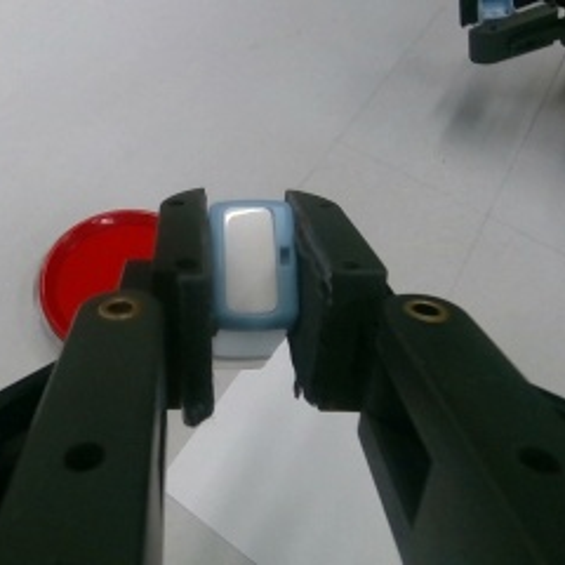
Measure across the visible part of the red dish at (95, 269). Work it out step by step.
Real span ≈ 6.5 cm
Edges: (41, 306), (147, 209)
Span in pixels = √((147 − 41)² + (306 − 209)²) = 144 px
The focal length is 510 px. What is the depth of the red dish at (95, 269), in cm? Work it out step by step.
Distance from the camera = focal length × real span / span in pixels = 510 × 6.5 / 144 = 23.0 cm
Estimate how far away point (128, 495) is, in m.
0.049
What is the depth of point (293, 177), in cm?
27.7
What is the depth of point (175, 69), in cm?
31.8
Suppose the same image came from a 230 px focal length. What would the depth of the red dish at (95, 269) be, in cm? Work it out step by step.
Distance from the camera = focal length × real span / span in pixels = 230 × 6.5 / 144 = 10.4 cm
